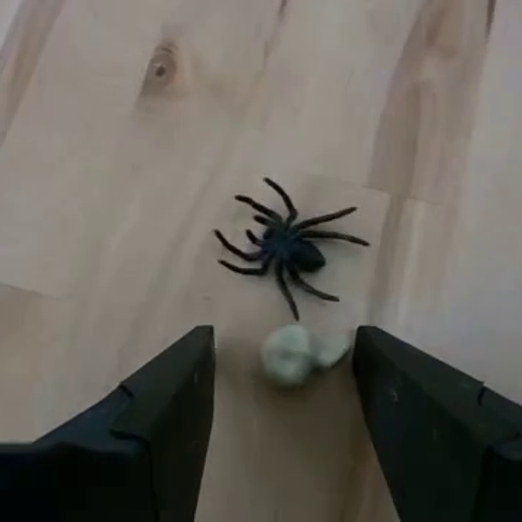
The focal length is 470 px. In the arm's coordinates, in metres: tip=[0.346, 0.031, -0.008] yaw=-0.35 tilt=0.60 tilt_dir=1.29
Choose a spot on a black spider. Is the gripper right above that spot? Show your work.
Black spider: at (287, 247)
Spot straight below the gripper: (288, 347)
Gap right in the picture ~ 0.000 m
Gap up in the picture ~ 0.023 m
Picture right, in the arm's axes = (cos(yaw), sin(yaw)) = (cos(-0.35), sin(-0.35)) = (0.939, -0.343)
Picture up, in the arm's axes = (-sin(yaw), cos(yaw)) = (0.343, 0.939)
Move = gap right * picture right + gap up * picture up = 0.000 * (0.939, -0.343) + 0.023 * (0.343, 0.939) = (0.008, 0.022) m
Goal = tip + move = (0.346, 0.031) + (0.008, 0.022) = (0.354, 0.053) m
Distance to move = sqrt(0.008**2 + 0.022**2) = 0.023 m
Lined up (within 0.02 m)? 0.023 >= 0.02, so no
